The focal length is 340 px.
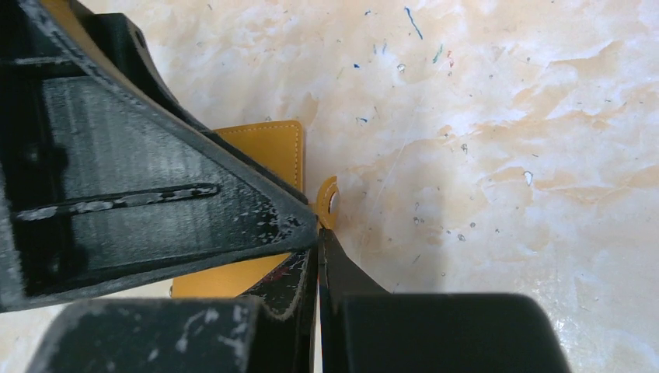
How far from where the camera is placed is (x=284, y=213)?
10.9 cm

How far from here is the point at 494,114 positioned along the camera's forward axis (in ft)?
0.52

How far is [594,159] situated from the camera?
0.463 ft

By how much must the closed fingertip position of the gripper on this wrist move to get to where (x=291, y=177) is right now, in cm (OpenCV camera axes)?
(-1.5, -2.6, 2.1)

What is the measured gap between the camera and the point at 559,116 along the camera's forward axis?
0.15 metres

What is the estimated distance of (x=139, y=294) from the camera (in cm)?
20.3

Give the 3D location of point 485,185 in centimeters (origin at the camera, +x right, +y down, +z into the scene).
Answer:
(7.1, -0.2, 15.3)

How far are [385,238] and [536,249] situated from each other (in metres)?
0.06

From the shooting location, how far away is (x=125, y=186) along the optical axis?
9.8 centimetres

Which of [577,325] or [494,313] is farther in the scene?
[577,325]

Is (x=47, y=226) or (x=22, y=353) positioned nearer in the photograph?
(x=47, y=226)

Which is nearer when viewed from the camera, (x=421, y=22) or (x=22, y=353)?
(x=421, y=22)

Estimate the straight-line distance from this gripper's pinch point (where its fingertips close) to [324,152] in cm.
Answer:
5.3

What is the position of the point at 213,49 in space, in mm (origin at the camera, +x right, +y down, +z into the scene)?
(-81, -97, 233)

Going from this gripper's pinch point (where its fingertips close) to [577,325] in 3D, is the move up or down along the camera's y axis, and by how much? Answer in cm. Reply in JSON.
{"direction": "down", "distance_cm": 3.3}

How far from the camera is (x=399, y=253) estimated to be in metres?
0.16

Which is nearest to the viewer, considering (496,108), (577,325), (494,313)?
(494,313)

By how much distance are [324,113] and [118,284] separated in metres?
0.13

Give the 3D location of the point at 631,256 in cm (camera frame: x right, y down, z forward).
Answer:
(11.7, 2.6, 12.9)

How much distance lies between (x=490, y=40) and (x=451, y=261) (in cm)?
11.2

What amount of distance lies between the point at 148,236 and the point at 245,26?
0.18 metres

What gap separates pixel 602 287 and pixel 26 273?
0.621 feet

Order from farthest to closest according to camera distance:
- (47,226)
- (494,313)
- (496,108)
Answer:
(496,108), (47,226), (494,313)

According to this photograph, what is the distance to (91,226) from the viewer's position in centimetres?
9.6

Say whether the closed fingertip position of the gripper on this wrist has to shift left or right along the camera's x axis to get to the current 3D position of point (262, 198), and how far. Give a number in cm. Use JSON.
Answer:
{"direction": "left", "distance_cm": 1.7}

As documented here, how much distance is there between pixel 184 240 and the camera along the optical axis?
0.10 metres

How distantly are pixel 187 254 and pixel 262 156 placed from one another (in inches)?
3.24
